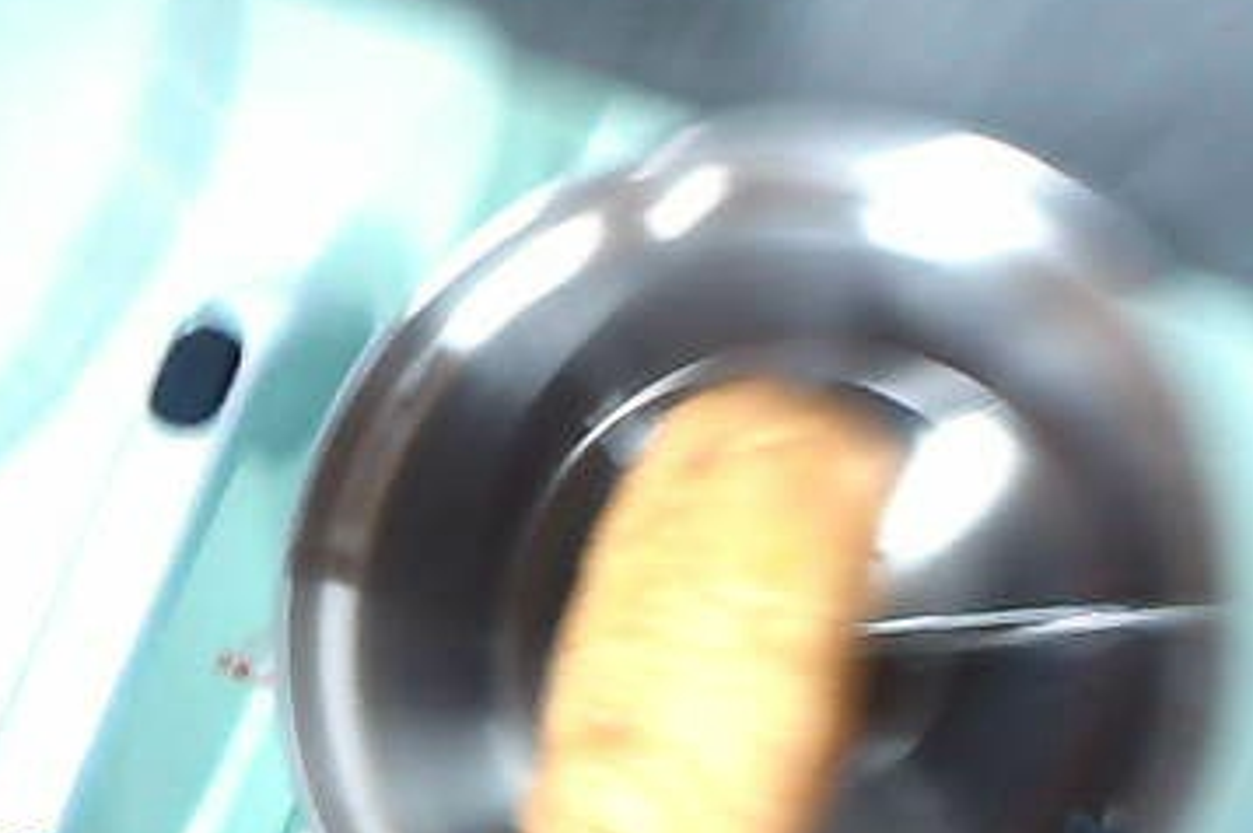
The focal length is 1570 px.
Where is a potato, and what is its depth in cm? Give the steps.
Location: (705, 645)
Edge pixels: (561, 616), (861, 685)
Apparent size = √((861 - 561)² + (685 - 616)²) = 308 px
Real size ≈ 5.2 cm
Depth = focal length · real size / apparent size = 1570 · 5.2 / 308 = 26.5 cm
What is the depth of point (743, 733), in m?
0.25
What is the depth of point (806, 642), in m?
0.25
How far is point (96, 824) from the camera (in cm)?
31.2
